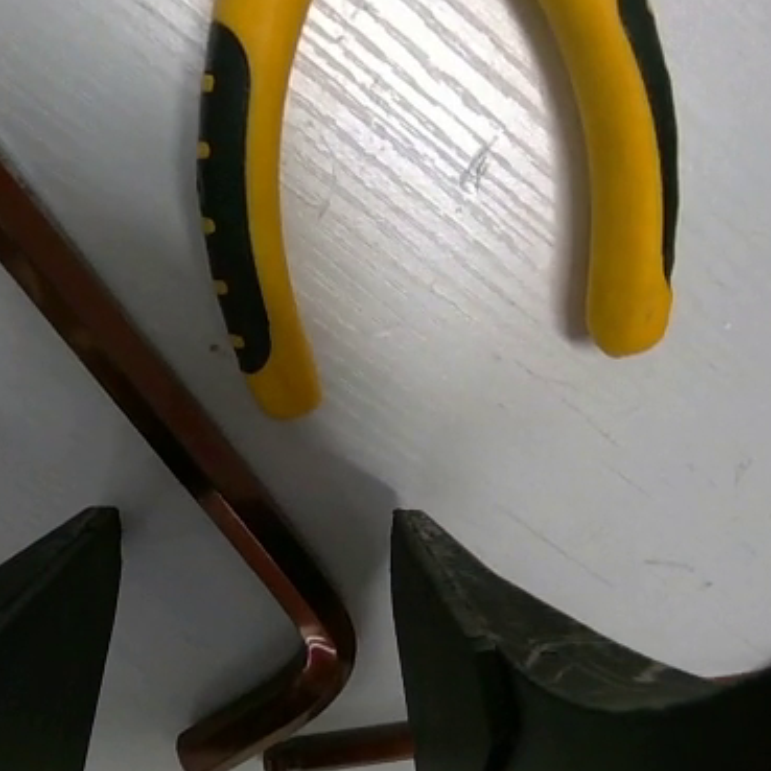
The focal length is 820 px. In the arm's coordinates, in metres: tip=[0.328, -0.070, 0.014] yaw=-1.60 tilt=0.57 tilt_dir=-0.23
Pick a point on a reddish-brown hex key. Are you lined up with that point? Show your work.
Reddish-brown hex key: at (281, 561)
Spot straight below the gripper: (251, 526)
Error right in the picture ≈ 0.005 m
Error up in the picture ≈ -0.006 m
Picture right, in the arm's axes = (cos(yaw), sin(yaw)) = (cos(-1.60), sin(-1.60)) = (-0.029, -1.000)
Picture up, in the arm's axes = (-sin(yaw), cos(yaw)) = (1.000, -0.029)
Move = error right × picture right + error up × picture up = 0.005 × (-0.029, -1.000) + (-0.006) × (1.000, -0.029) = (-0.006, -0.005) m
Goal = tip + move = (0.328, -0.070) + (-0.006, -0.005) = (0.322, -0.075) m
Length of the move = √((-0.006)² + (-0.005)²) = 0.008 m
Lined up (within 0.02 m)? 0.008 < 0.02, so yes
